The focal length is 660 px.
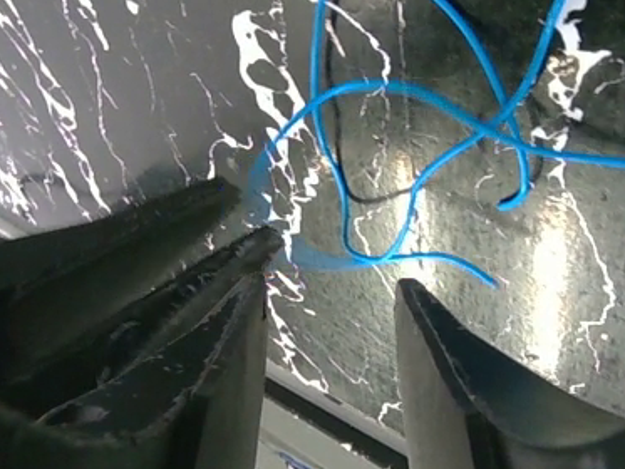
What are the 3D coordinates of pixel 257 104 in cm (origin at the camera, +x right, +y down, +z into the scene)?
(-1.8, -4.3, 21.9)

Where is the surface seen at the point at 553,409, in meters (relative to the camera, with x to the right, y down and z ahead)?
(0.028, 0.020, 0.075)

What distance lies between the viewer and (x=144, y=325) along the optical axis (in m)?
0.146

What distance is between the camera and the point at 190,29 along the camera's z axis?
0.708 ft

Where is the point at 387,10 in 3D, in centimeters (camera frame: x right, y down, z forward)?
(1.9, -5.5, 15.9)

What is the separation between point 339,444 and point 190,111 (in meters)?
0.204

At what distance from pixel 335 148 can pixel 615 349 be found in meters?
0.101

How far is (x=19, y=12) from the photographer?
0.949 ft

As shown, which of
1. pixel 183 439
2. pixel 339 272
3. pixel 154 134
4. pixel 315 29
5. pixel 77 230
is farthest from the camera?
pixel 154 134

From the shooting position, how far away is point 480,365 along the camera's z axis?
9.2 cm

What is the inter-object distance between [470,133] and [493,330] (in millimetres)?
75

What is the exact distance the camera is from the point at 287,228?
25.5 cm

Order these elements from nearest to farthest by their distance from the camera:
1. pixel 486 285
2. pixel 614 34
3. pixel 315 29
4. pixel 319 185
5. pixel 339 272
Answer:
pixel 614 34
pixel 315 29
pixel 486 285
pixel 319 185
pixel 339 272

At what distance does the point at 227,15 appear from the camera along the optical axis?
0.199 m

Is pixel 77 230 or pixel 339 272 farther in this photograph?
pixel 339 272

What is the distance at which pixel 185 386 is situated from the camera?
0.087m

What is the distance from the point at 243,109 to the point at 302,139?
0.085 ft

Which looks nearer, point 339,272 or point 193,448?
point 193,448

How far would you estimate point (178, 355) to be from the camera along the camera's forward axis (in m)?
0.098

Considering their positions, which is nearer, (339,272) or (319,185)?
(319,185)

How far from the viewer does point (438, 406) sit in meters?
0.094

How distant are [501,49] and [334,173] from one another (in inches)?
3.20

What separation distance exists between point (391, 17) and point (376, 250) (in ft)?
0.292
